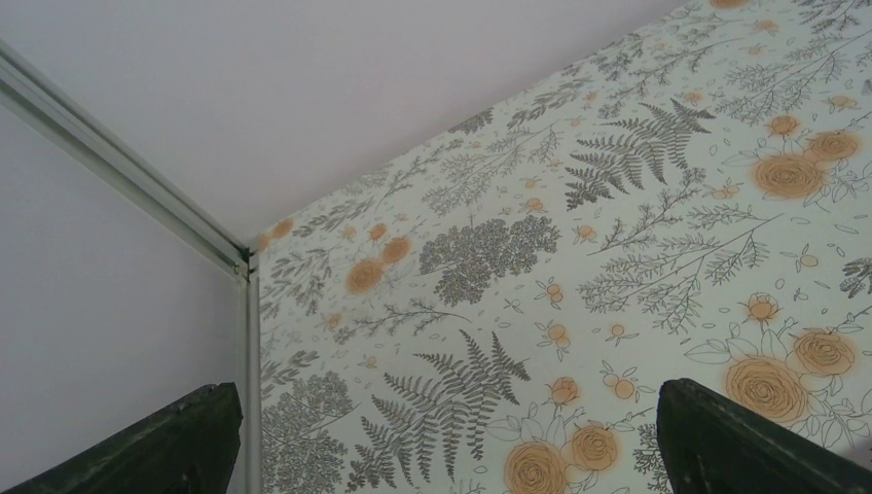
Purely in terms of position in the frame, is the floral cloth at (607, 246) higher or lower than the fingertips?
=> higher
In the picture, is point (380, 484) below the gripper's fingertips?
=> yes
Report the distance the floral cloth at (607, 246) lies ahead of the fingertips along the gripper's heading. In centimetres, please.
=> 25.5
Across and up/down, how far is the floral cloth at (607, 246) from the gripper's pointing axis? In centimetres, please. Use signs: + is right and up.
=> 13.1, -8.0
